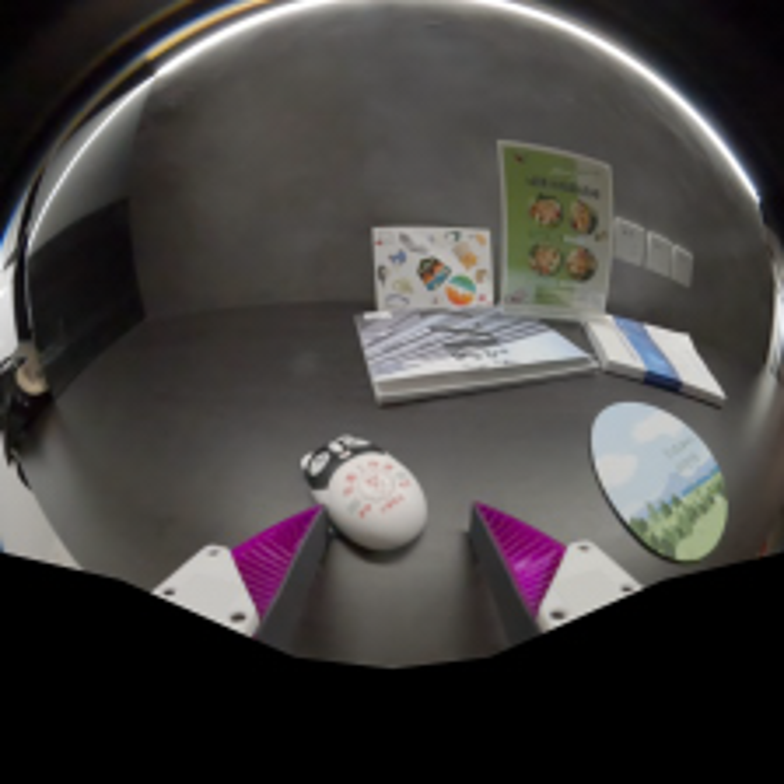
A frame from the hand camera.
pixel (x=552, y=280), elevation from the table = 9 centimetres
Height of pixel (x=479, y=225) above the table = 16 centimetres
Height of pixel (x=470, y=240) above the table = 13 centimetres
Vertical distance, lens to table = 19 centimetres
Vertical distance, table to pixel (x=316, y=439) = 0 centimetres
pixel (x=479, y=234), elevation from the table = 14 centimetres
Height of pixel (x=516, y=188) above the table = 24 centimetres
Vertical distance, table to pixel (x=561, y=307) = 4 centimetres
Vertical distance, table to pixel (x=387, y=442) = 0 centimetres
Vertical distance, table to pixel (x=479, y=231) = 15 centimetres
